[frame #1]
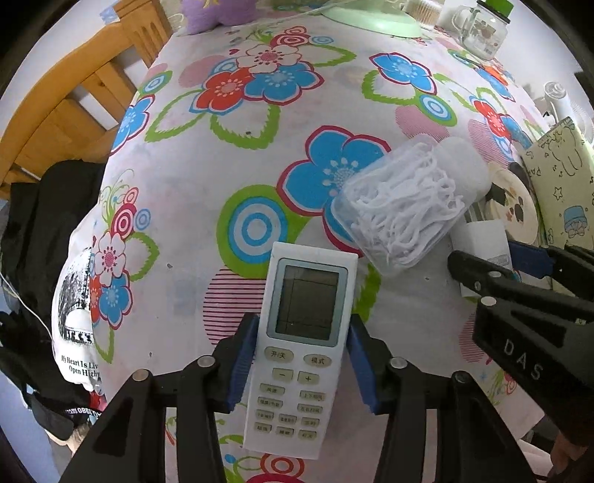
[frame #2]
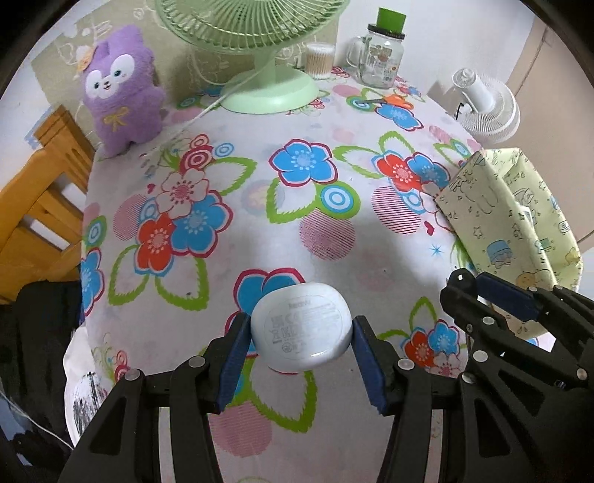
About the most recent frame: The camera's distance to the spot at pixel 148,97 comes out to 22.2 centimeters.
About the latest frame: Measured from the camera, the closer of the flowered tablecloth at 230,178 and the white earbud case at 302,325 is the white earbud case.
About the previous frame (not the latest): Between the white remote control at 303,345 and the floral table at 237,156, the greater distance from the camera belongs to the floral table.
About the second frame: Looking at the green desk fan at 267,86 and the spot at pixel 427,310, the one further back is the green desk fan at 267,86.
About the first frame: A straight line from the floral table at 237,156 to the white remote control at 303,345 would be 12.9 centimeters long.
